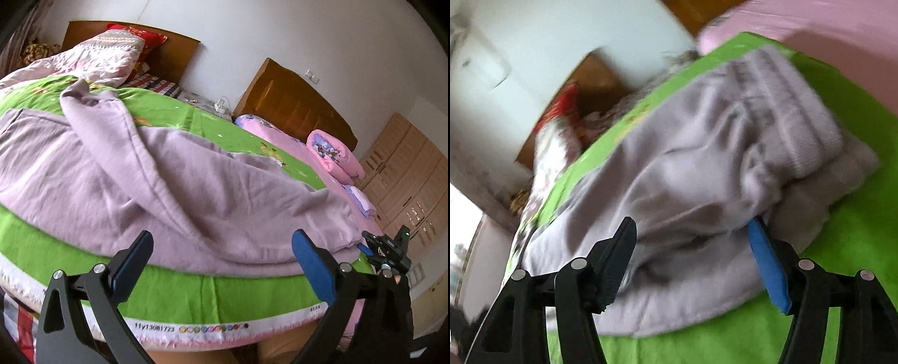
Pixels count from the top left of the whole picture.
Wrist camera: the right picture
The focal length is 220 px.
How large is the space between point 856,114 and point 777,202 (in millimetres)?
102

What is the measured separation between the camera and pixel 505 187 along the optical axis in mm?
2086

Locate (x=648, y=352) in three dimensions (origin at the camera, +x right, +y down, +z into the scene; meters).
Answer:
(-0.023, 0.131, 0.131)

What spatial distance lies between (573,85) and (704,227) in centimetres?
178.2

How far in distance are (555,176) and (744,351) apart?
1.434 meters

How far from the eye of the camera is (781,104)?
12.9 cm

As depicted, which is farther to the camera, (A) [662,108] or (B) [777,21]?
(B) [777,21]

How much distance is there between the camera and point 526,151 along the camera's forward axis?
6.282ft

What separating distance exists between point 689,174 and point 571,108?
161.0cm

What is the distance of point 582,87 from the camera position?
60.25 inches

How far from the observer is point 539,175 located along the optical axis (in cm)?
156.5

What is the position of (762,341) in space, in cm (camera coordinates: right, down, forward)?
(4.6, 9.0, 9.1)

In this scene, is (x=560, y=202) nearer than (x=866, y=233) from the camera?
No

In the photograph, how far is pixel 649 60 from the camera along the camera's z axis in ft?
4.727

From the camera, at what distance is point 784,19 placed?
1.628 feet

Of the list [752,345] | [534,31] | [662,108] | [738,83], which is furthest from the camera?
[534,31]

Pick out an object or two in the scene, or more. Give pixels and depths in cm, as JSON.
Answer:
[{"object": "pants", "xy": [691, 173], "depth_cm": 15.6}, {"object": "ribbed waistband", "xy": [791, 116], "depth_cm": 12.0}]

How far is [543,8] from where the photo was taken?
40.97 inches
